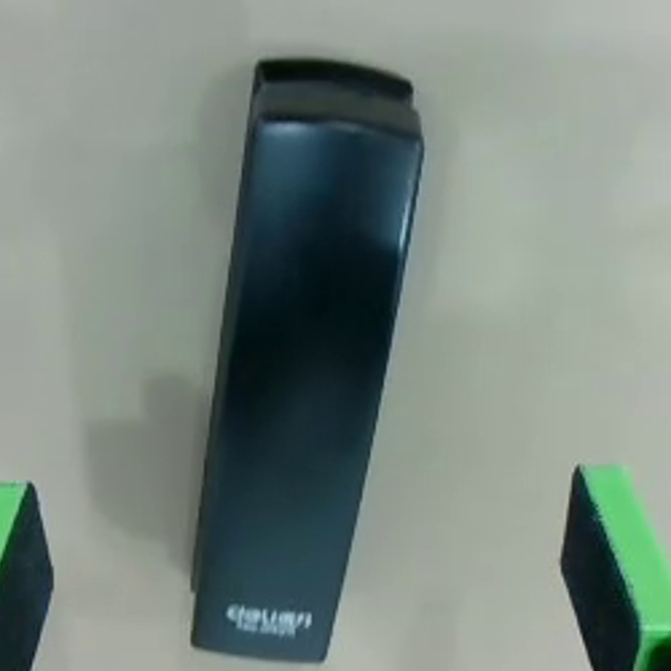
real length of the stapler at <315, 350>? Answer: 12.2 centimetres
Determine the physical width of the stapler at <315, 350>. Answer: 2.8 centimetres
